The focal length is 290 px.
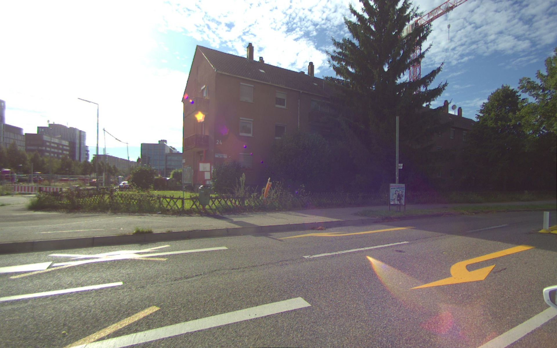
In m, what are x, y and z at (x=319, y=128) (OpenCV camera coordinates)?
(3.77, -4.51, 27.93)

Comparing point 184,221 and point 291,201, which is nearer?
point 184,221

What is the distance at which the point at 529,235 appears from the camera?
7.53 meters

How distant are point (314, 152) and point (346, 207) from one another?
8.01m

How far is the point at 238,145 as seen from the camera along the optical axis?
76.0 feet

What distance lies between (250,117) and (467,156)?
28.0 meters

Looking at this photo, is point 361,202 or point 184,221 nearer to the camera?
point 184,221

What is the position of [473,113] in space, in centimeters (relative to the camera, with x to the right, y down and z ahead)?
(2403, -748, 3551)

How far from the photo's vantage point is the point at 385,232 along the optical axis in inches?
302

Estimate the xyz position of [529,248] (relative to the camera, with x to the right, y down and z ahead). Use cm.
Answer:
(552, 154, 633)

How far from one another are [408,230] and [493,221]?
422cm

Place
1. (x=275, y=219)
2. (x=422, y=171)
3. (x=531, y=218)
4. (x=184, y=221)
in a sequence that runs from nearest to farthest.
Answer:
(x=184, y=221) < (x=275, y=219) < (x=531, y=218) < (x=422, y=171)

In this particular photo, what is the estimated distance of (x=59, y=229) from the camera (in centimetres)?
688

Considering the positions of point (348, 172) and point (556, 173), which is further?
point (556, 173)

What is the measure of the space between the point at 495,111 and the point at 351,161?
2432 centimetres

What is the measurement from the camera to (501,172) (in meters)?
32.1

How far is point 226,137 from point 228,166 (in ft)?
14.9

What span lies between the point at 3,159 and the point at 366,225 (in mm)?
105409

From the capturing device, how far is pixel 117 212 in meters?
10.1

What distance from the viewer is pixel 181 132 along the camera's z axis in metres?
29.6

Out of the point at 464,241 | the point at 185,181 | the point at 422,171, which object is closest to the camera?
the point at 464,241

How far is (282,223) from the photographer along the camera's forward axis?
28.1ft

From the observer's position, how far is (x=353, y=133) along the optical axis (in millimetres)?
19749
